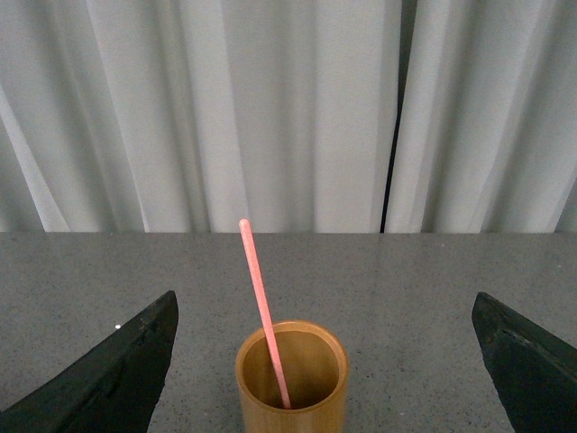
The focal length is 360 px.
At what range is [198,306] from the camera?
494 millimetres

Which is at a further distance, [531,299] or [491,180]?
[491,180]

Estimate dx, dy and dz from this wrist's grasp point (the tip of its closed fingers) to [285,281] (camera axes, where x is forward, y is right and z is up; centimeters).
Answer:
(43.4, -1.3, -6.7)

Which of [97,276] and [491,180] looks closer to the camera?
[97,276]

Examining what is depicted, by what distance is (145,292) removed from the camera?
0.521 metres

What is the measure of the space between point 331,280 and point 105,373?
1.578 feet

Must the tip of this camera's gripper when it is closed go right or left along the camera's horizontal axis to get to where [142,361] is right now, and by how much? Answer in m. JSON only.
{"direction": "left", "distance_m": 0.040}

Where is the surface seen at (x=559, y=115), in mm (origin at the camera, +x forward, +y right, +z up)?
(552, 420, 165)

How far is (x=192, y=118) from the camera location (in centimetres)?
59.0

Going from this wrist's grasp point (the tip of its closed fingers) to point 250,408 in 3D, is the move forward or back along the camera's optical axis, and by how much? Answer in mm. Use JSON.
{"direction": "forward", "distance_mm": 142}

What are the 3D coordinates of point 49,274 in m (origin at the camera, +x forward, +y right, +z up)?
(0.561, -0.378, -0.084)

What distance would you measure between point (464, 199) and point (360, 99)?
26.7 centimetres

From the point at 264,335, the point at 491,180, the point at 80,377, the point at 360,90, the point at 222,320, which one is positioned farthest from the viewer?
the point at 491,180

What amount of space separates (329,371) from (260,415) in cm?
7.2

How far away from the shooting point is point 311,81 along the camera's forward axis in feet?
1.796

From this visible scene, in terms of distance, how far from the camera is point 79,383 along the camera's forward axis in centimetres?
6.5

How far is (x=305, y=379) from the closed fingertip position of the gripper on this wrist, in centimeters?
24.2

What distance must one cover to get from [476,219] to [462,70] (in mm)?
258

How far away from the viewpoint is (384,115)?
1.799ft

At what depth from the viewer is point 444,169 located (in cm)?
62.9

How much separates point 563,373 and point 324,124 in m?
0.517

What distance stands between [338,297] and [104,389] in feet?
1.502

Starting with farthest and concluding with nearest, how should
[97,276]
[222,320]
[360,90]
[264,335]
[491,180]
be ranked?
[491,180]
[97,276]
[360,90]
[222,320]
[264,335]

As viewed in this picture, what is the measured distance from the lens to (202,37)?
1.605 ft

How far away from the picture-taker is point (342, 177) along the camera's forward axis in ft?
1.964

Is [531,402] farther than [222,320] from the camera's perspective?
No

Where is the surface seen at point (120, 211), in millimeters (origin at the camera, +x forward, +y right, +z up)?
(711, -335, 20)
